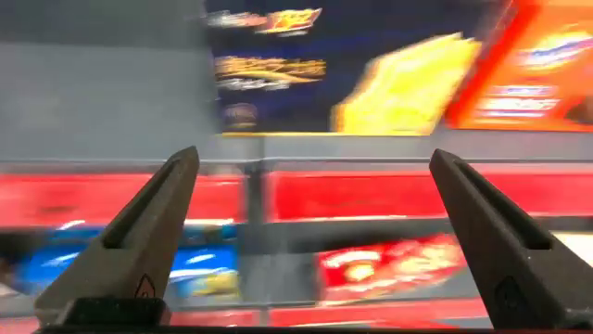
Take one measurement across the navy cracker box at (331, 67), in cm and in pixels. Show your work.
Actual size ≈ 15.5 cm
Edges: (215, 67), (469, 67)
Size in pixels = 469 − 215 = 254 px
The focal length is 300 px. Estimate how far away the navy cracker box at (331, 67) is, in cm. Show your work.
Depth = focal length × actual size / size in pixels = 300 × 15.5 / 254 = 18.3 cm
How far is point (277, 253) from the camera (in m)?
0.57
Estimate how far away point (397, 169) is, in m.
0.22
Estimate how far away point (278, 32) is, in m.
0.16
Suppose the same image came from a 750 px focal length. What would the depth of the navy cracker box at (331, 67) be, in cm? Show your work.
Depth = focal length × actual size / size in pixels = 750 × 15.5 / 254 = 45.8 cm
